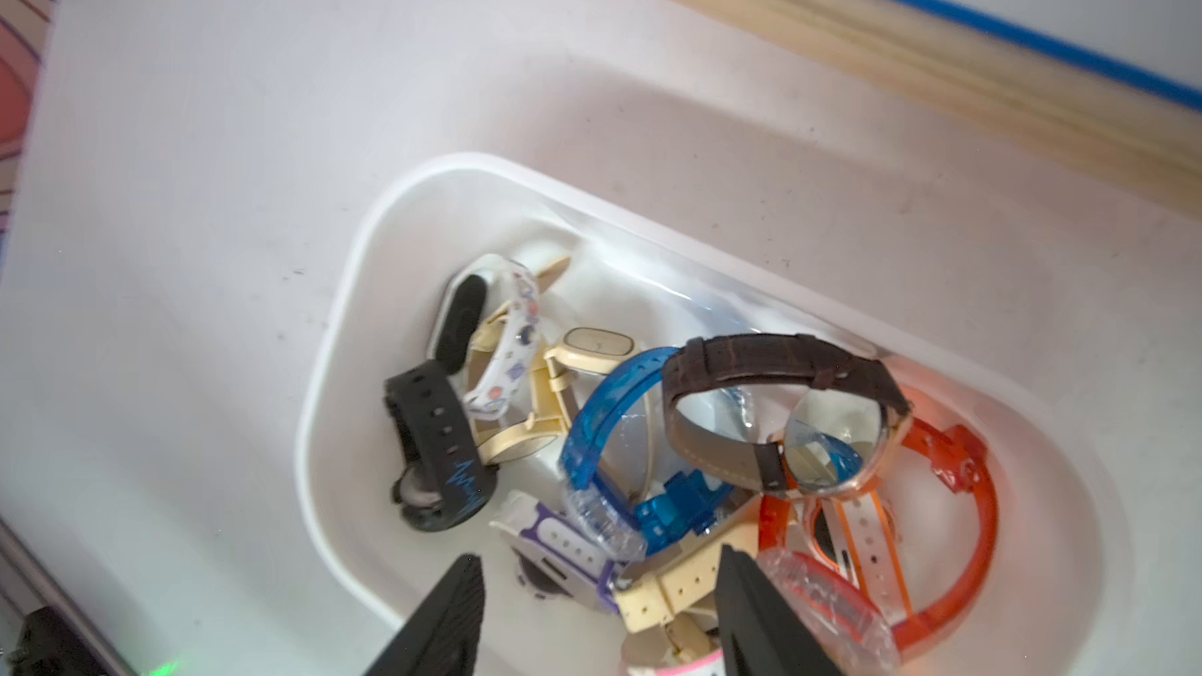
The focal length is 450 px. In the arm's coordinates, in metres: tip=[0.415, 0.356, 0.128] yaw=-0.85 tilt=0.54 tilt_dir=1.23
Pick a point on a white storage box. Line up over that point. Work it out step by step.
White storage box: pixel (647, 283)
Where the gripper would land: (679, 445)
Error right in the image ≈ -0.014 m
Error up in the image ≈ 0.067 m
Image right, in the arm's axes = (cos(yaw), sin(yaw)) = (cos(-0.85), sin(-0.85)) = (0.660, -0.751)
Image up, in the arm's axes = (-sin(yaw), cos(yaw)) = (0.751, 0.660)
Move = error right · image right + error up · image up = -0.014 · (0.660, -0.751) + 0.067 · (0.751, 0.660) = (0.041, 0.055) m
Target = tip + move = (0.415, 0.356) + (0.041, 0.055) = (0.456, 0.411) m
Distance to move = √(0.041² + 0.055²) = 0.069 m
Lined up before moving (within 0.02 m)? 0.069 ≥ 0.02, so no
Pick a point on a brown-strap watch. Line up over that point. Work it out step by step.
Brown-strap watch: pixel (758, 358)
Where the gripper would land: (679, 445)
Error right in the image ≈ 0.031 m
Error up in the image ≈ 0.041 m
Image right, in the arm's axes = (cos(yaw), sin(yaw)) = (cos(-0.85), sin(-0.85)) = (0.660, -0.751)
Image up, in the arm's axes = (-sin(yaw), cos(yaw)) = (0.751, 0.660)
Move = error right · image right + error up · image up = 0.031 · (0.660, -0.751) + 0.041 · (0.751, 0.660) = (0.051, 0.004) m
Target = tip + move = (0.415, 0.356) + (0.051, 0.004) = (0.466, 0.360) m
Distance to move = √(0.051² + 0.004²) = 0.051 m
Lined up before moving (within 0.02 m)? 0.051 ≥ 0.02, so no
